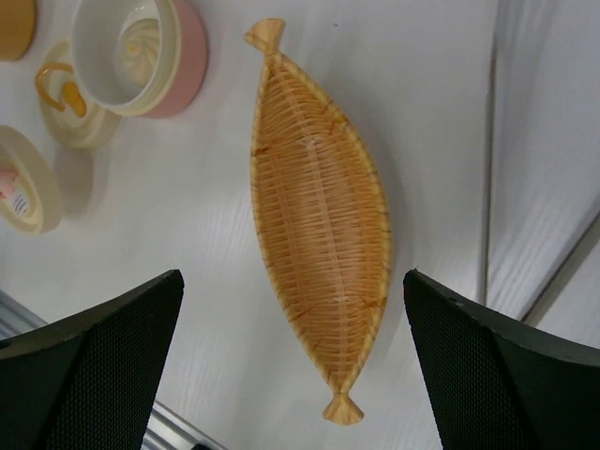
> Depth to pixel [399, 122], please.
10.7in
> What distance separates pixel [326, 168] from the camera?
11.6in
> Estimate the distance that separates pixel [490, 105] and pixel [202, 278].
11.5in
